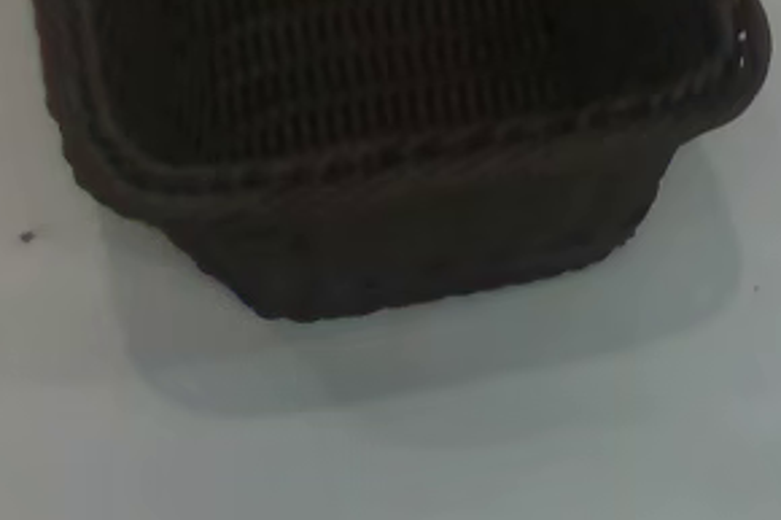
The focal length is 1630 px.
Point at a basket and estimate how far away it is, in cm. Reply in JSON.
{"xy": [389, 71], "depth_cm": 57.5}
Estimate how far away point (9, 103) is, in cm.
56.4
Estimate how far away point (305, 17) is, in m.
0.585
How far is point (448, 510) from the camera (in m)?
0.493
